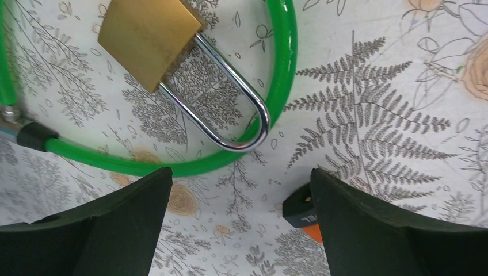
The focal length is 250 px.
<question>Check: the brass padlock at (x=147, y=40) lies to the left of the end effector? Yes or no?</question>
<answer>yes</answer>
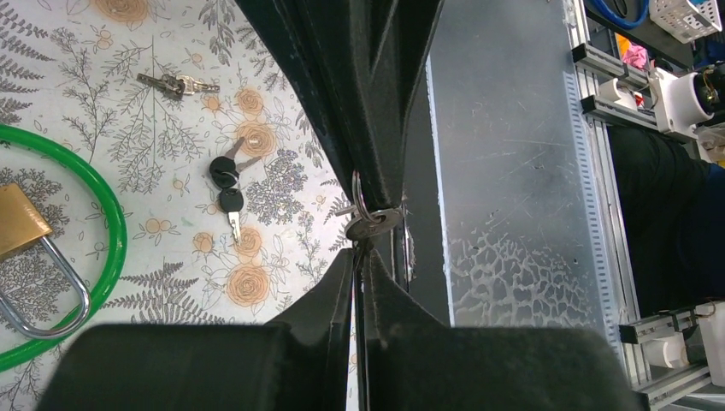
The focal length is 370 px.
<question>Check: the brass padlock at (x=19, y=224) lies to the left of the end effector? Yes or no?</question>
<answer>yes</answer>
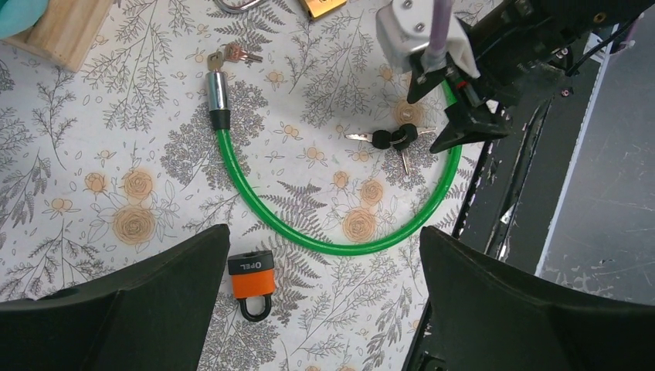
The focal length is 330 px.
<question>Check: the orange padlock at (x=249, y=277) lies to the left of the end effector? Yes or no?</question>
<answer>yes</answer>
